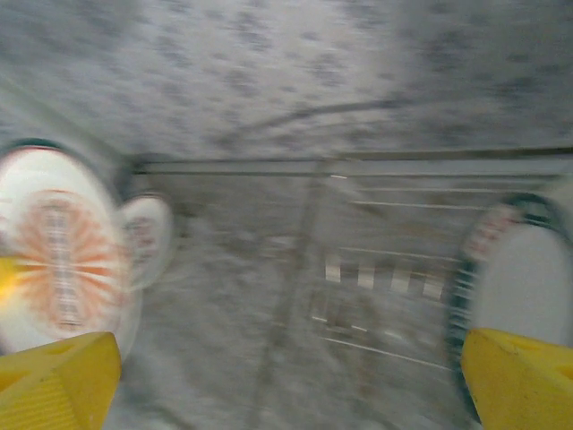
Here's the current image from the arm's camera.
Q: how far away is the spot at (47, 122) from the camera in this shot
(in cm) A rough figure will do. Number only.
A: 64
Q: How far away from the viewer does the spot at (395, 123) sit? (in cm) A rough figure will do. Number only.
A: 42
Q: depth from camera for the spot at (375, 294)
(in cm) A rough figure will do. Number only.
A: 42
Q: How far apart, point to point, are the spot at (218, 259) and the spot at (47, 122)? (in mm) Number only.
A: 420
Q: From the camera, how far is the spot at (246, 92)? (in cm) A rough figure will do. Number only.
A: 44
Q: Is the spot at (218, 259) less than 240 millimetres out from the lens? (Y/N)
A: N
